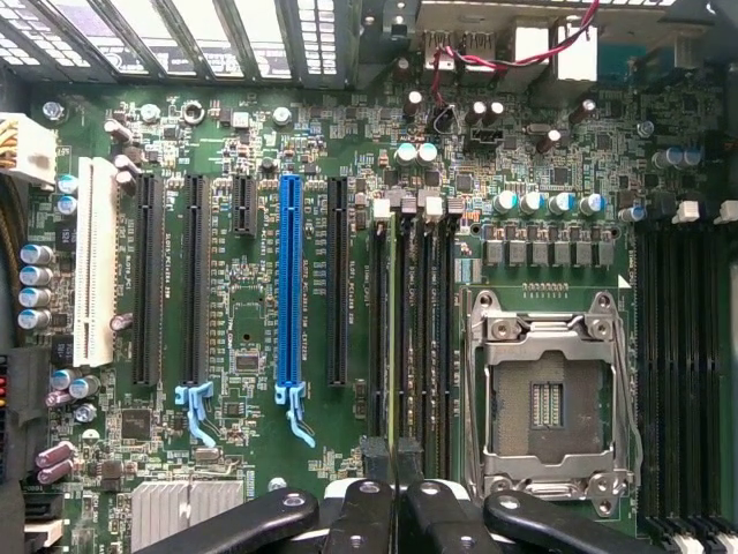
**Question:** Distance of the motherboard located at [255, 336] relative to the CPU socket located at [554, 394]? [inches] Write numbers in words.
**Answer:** five inches

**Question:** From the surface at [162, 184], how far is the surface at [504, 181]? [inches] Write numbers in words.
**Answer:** six inches

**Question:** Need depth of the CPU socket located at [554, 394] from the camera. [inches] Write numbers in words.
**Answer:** eight inches

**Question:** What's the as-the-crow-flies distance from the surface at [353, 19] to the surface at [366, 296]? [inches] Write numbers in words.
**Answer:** four inches

